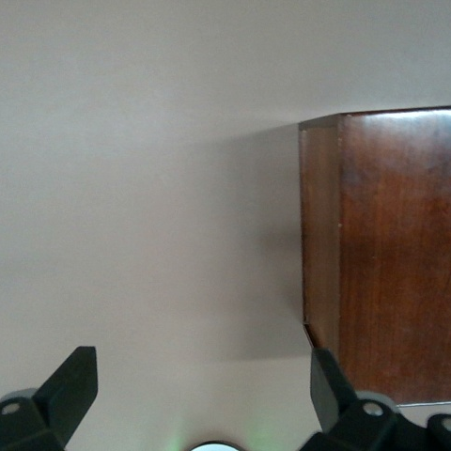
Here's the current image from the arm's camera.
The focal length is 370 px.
Prompt: I need to center on the box at pixel 426,249. Shift left or right? Tell me briefly.
Response: Right for the box at pixel 426,249.

Prompt: If I'm looking through this camera, how far away is the box at pixel 426,249, in m? Tell me briefly.
Response: Looks like 0.388 m.

